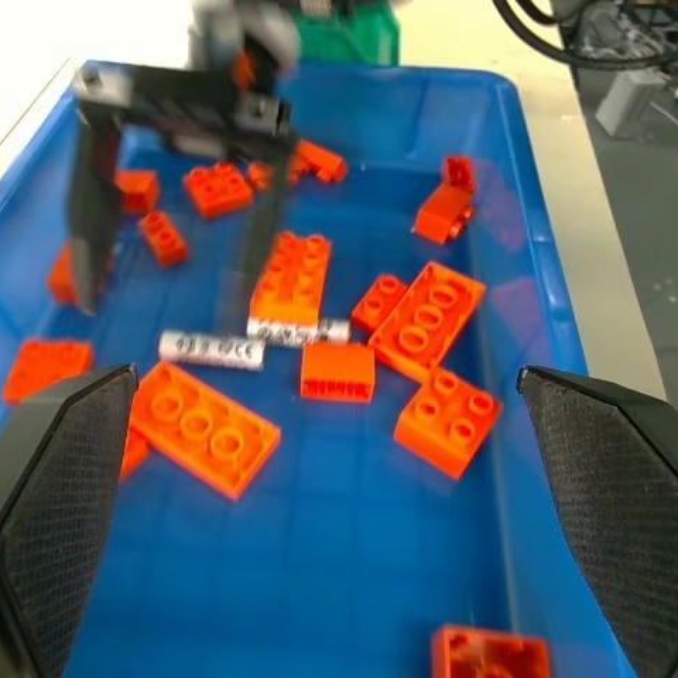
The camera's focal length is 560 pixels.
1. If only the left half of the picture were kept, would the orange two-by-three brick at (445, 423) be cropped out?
Yes
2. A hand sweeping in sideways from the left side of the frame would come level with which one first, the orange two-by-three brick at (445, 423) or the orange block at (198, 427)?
The orange block
